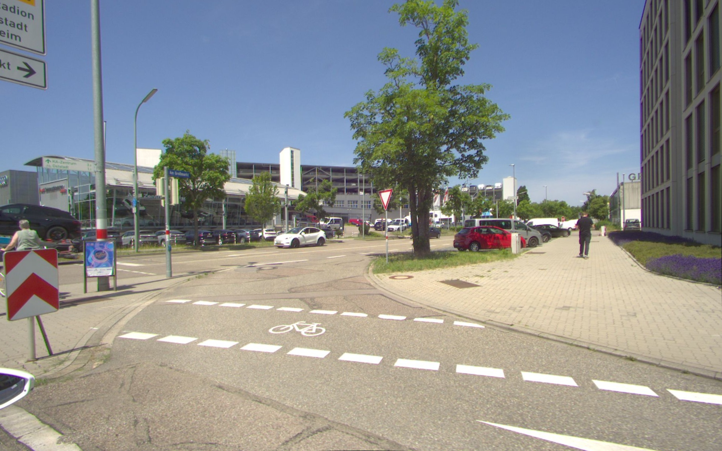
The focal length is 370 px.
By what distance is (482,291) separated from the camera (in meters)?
8.93

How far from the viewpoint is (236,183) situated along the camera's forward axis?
60674 mm

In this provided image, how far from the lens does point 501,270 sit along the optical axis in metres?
12.2

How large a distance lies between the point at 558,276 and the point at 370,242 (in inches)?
1035

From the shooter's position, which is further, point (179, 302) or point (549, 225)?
point (549, 225)

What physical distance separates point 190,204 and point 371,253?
48.6 ft

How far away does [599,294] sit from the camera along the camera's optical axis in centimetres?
803

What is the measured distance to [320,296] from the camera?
8713 mm

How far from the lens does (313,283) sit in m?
10.7

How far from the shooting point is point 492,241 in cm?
2043

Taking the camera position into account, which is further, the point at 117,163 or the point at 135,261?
the point at 117,163

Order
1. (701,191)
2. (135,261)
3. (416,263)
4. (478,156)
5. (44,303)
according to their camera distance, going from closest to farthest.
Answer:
(44,303)
(416,263)
(478,156)
(135,261)
(701,191)

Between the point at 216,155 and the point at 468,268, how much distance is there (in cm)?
2007

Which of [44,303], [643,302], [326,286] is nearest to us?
[44,303]

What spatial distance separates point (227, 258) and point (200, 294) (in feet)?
36.1

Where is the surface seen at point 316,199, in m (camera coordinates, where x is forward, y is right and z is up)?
(35.17, -4.30, 3.06)

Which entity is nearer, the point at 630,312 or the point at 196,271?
the point at 630,312

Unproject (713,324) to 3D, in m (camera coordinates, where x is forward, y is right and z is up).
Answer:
(5.74, 5.48, -1.37)

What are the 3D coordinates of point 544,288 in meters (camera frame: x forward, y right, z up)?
(8.95, 4.44, -1.30)

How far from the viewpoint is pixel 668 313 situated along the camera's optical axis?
253 inches

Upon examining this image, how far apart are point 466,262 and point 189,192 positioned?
1985 centimetres

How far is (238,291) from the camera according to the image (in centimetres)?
919

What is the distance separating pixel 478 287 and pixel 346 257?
1137 cm
